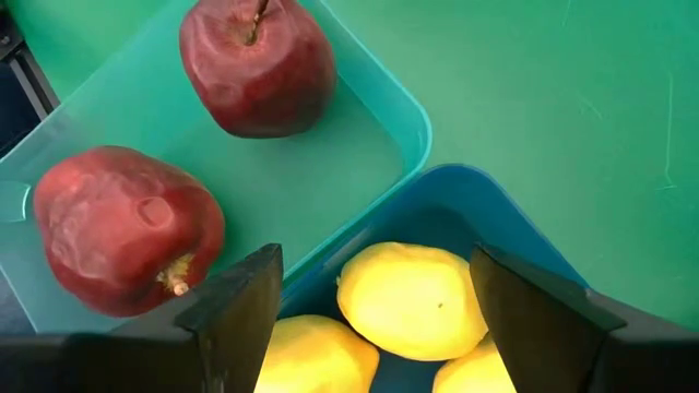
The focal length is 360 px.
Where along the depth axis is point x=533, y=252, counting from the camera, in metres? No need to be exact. About 0.14 m.
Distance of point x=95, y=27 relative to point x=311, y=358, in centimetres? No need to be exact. Roughly 26 cm.
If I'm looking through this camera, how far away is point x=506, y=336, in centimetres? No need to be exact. It's about 9 cm away.
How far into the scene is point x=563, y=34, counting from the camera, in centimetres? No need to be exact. Point x=563, y=34 sits about 18 cm away.
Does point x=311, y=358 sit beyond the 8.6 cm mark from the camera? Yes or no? yes
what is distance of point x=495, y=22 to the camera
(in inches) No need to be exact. It's 8 in away.
